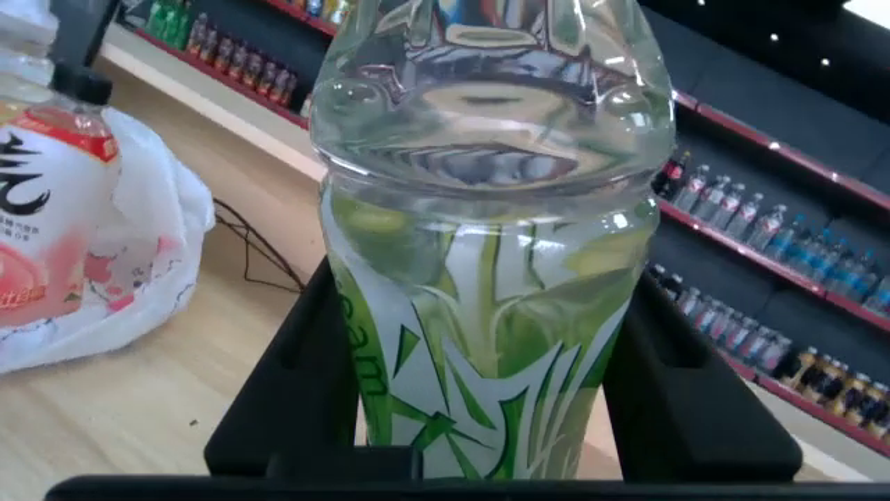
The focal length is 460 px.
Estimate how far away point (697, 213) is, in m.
1.794
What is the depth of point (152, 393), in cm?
37.6
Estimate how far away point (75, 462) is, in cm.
30.1
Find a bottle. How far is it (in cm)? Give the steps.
Pixel: (740, 223)
Endpoints: (733, 236), (756, 193)
Size in pixels = sqrt((756 - 733)^2 + (236 - 193)^2) = 49 px
Physical size: about 18.3 cm
Depth = focal length * physical size / size in pixels = 460 * 18.3 / 49 = 171.8 cm
